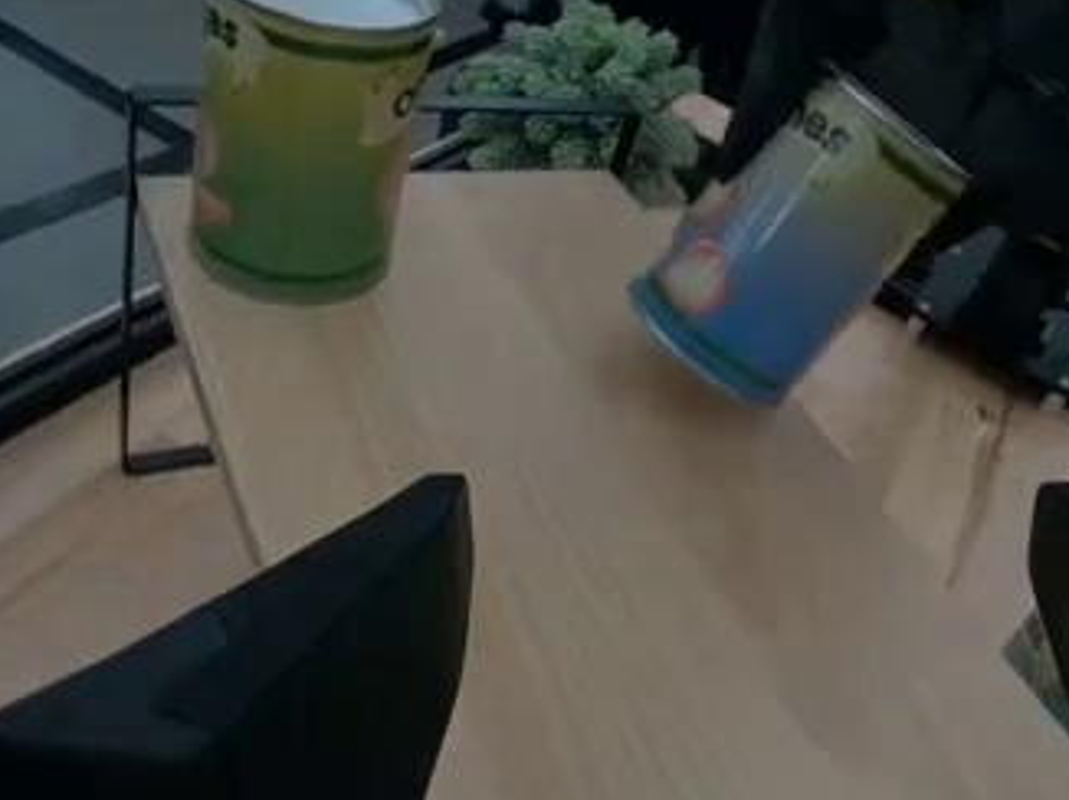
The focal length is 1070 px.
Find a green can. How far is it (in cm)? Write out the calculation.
Pixel: (306, 109)
Edges: (200, 106), (416, 117)
Size in the image = √((416 - 200)² + (117 - 106)²) = 216 px
Real size ≈ 6.3 cm
Depth = focal length · real size / size in the image = 1070 · 6.3 / 216 = 31.2 cm
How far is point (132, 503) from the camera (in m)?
0.44
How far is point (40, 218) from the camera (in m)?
1.85
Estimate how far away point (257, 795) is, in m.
0.06
